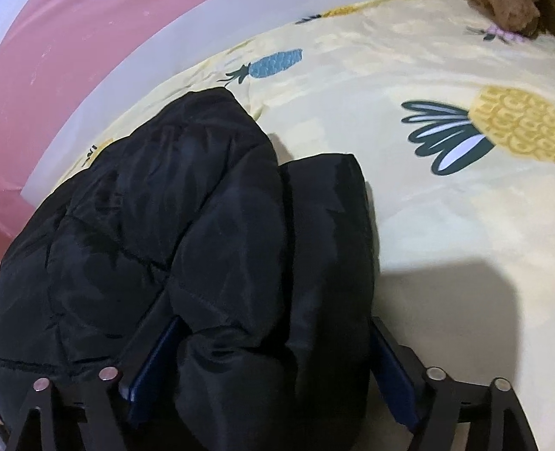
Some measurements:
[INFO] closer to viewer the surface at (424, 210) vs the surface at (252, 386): the surface at (252, 386)
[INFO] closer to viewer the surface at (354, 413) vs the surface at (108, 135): the surface at (354, 413)
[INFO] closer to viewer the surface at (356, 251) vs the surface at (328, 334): the surface at (328, 334)
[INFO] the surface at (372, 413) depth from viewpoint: 83 millimetres
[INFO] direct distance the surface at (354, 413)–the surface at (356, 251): 63 millimetres
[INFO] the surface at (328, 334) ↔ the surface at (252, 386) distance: 30 millimetres
